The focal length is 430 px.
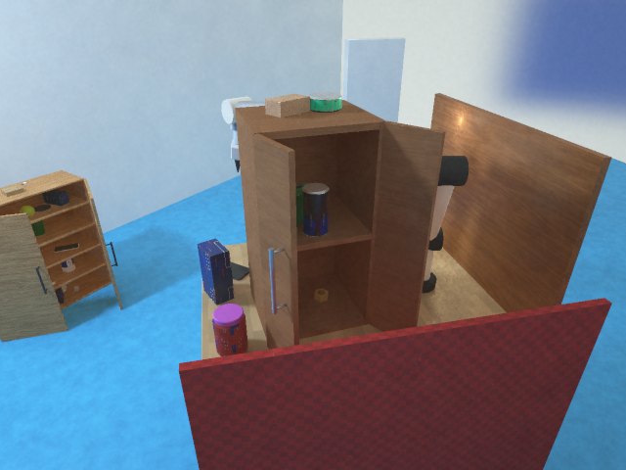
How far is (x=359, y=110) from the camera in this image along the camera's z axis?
1.053 m

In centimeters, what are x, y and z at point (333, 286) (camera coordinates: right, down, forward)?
(6.4, 16.4, 136.2)

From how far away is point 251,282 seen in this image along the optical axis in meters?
1.298

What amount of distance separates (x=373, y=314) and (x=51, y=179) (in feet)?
7.353

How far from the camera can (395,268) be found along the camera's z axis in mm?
1081

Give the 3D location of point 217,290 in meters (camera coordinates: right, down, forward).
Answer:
(-0.288, 0.167, 1.280)

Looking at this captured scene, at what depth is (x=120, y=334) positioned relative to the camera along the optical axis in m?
2.434

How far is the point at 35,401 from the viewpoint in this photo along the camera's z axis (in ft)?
6.613

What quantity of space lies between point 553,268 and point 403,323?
393mm

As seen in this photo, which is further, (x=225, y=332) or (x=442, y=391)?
(x=225, y=332)

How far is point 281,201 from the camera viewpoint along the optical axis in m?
0.840

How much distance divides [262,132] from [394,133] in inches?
11.48

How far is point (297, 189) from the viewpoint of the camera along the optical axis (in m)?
1.122

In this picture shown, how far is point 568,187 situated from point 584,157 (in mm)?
80

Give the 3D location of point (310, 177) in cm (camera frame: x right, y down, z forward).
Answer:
(-0.7, -16.7, 124.1)

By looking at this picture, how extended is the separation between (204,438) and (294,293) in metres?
0.343

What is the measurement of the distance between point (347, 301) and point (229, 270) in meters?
0.370

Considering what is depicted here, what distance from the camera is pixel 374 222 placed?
1.068 metres

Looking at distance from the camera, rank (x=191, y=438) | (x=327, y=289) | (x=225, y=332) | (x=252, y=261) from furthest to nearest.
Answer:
(x=191, y=438), (x=327, y=289), (x=252, y=261), (x=225, y=332)

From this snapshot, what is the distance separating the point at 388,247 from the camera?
107.0 cm

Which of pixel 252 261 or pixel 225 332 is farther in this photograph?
pixel 252 261

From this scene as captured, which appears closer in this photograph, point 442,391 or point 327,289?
point 442,391

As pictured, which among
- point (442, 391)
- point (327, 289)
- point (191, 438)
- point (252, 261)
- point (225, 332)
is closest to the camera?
point (442, 391)
